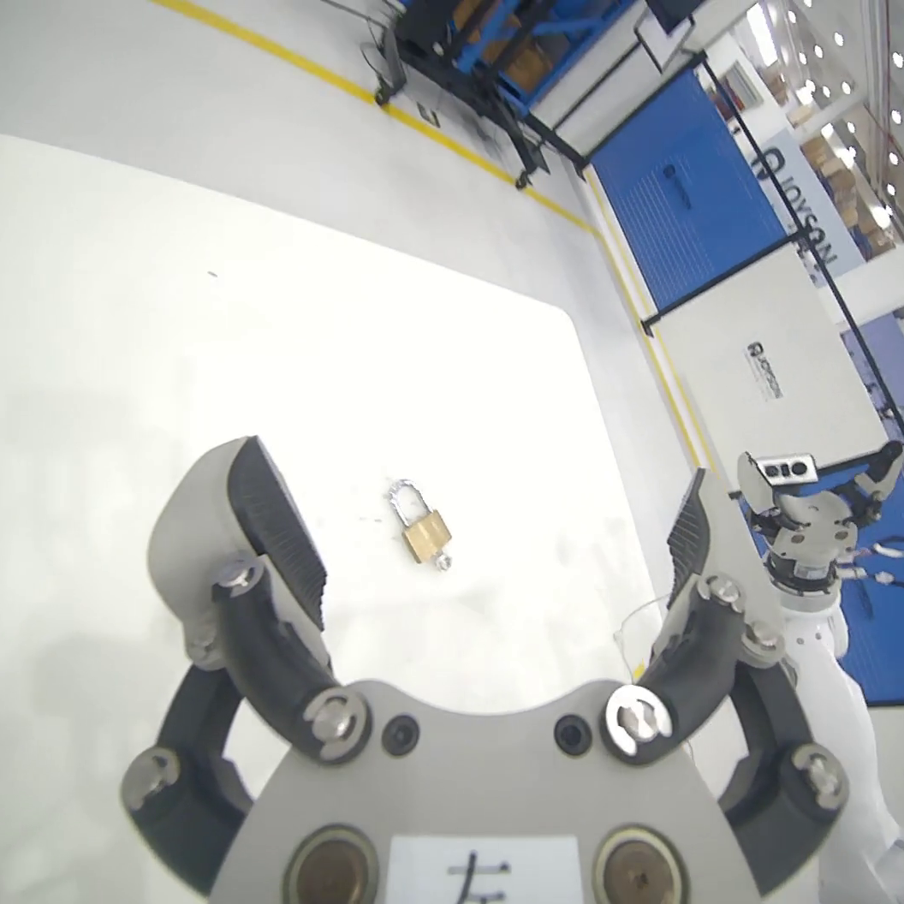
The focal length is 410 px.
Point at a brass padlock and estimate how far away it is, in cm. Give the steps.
Position in the image: (426, 535)
Edge pixels: (398, 481), (445, 570)
Span in pixels = √((445 − 398)² + (570 − 481)²) = 101 px
Real span ≈ 9.6 cm
Depth = focal length × real span / span in pixels = 410 × 9.6 / 101 = 39.0 cm
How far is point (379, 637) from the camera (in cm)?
33.7
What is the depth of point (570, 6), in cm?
240.9
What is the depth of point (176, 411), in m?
0.281
